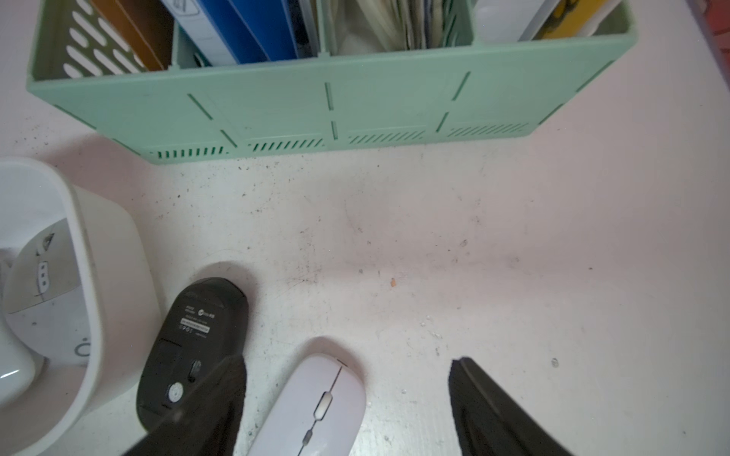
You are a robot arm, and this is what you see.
depth check: the point at <260, 399> vs the point at <222, 69>, which is farther

The point at <260, 399>

Let me know whether the point at <585, 370> is farther from the camera than 14 in. (Y/N)

N

If you measured straight from the point at <210, 334> to the point at <261, 393> with a ruler, what would you get? Measure in inches.

2.3 in

How much farther than the point at <239, 16> is the point at <210, 334> from the camera? Measure in inches.

1.4 in

Let me know the depth of the point at <582, 192>. Measure in inches.

8.2 in

